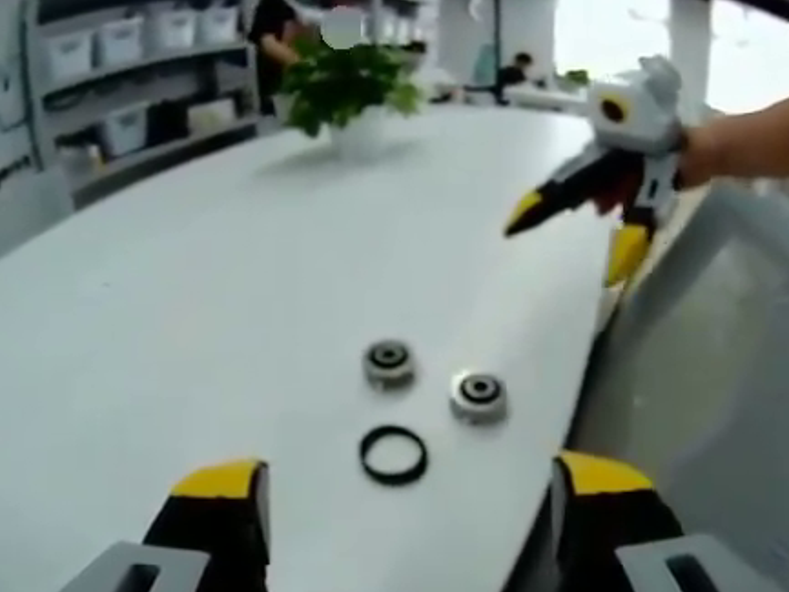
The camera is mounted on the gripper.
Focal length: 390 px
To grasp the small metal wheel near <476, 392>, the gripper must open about 1.5 inches.
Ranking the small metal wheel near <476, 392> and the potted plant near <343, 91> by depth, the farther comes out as the potted plant.
